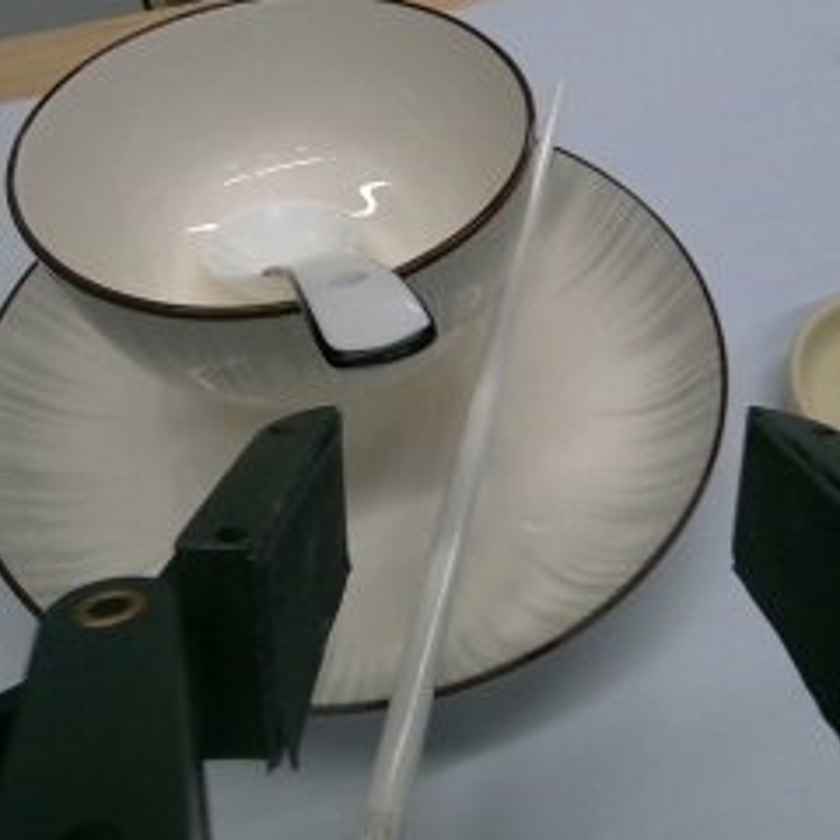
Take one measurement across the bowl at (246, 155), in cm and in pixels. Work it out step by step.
Physical size ≈ 10.5 cm
Edges: (12, 203), (519, 203)
Apparent size = 519 - 12 = 507 px
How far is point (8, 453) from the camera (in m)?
0.178
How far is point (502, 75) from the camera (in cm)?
18.1
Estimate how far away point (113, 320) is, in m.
0.146
